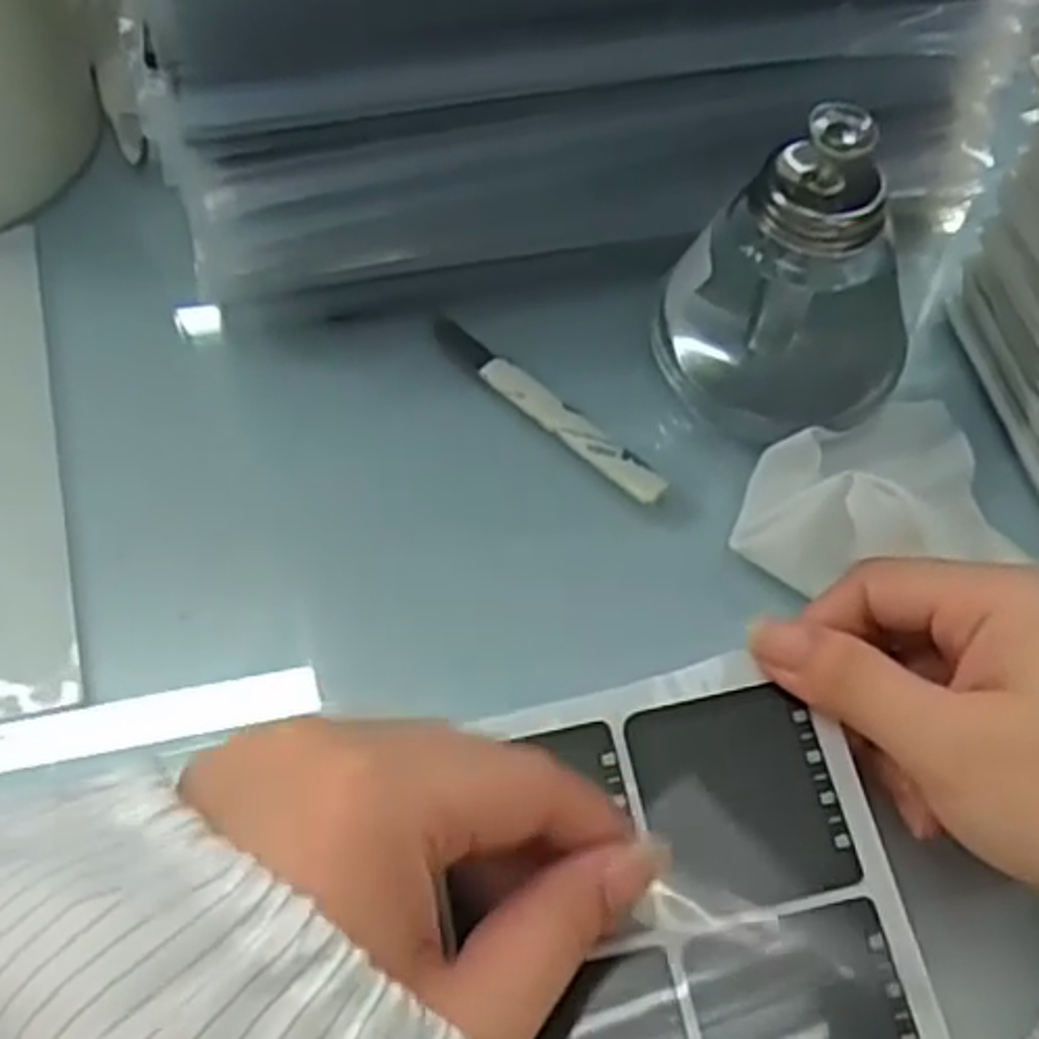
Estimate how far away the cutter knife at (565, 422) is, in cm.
38.8
